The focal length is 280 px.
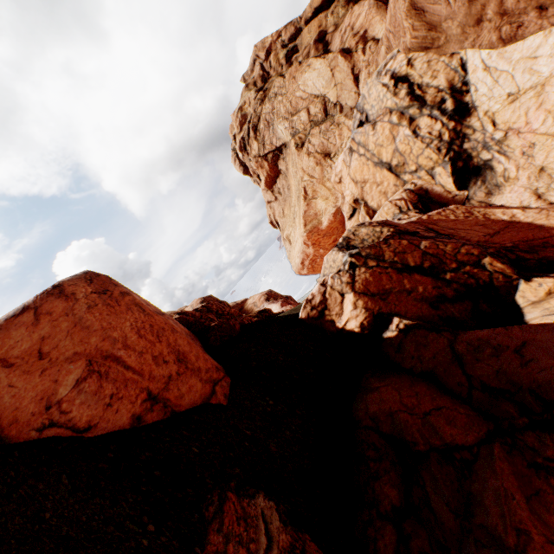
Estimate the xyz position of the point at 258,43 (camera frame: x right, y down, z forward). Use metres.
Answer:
(-2.29, -28.74, 34.12)

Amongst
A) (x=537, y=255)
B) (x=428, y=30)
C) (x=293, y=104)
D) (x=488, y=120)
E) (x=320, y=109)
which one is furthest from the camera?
(x=293, y=104)

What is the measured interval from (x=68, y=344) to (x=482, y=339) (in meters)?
9.24

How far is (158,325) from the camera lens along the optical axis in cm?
712

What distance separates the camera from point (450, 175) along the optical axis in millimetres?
13852

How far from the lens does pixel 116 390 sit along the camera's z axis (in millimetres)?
5926

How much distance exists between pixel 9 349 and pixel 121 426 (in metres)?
2.92

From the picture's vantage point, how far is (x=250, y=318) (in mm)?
11297

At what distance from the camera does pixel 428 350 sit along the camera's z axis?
696 centimetres

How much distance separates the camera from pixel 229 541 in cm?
464

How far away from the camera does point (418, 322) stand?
309 inches

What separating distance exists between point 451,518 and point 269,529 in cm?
300

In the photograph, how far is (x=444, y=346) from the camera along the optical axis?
6688 mm

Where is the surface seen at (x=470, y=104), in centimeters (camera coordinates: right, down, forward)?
(945, -844, 1353)

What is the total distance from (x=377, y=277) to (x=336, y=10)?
33807 millimetres

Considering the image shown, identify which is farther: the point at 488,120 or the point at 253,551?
the point at 488,120

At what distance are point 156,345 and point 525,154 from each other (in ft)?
51.3

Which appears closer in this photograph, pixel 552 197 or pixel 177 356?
pixel 177 356

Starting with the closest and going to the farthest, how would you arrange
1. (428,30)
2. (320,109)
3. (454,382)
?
1. (454,382)
2. (428,30)
3. (320,109)

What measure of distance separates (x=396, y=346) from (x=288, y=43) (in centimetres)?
3855

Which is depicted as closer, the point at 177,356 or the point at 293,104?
the point at 177,356

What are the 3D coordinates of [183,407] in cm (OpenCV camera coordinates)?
(-217, 301, 640)

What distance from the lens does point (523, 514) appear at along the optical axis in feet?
12.5
